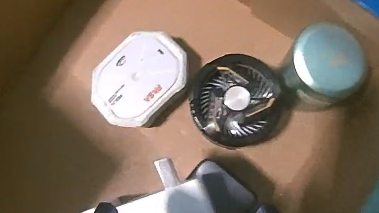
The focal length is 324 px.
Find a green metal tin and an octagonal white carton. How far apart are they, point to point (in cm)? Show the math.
Green metal tin: pixel (328, 65), depth ≈ 15.5 cm
Octagonal white carton: pixel (142, 78), depth ≈ 20.8 cm
Gap in the image plane ≈ 10.3 cm
Depth gap = 20.8 − 15.5 = 5.3 cm
Distance = √(gap in the image plane² + depth gap²) = √(10.3² + 5.3²) = 11.6 cm
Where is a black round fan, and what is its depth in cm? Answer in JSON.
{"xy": [236, 101], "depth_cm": 19.3}
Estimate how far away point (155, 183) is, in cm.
22.4
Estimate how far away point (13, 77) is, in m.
0.233
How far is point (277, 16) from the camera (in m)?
0.203
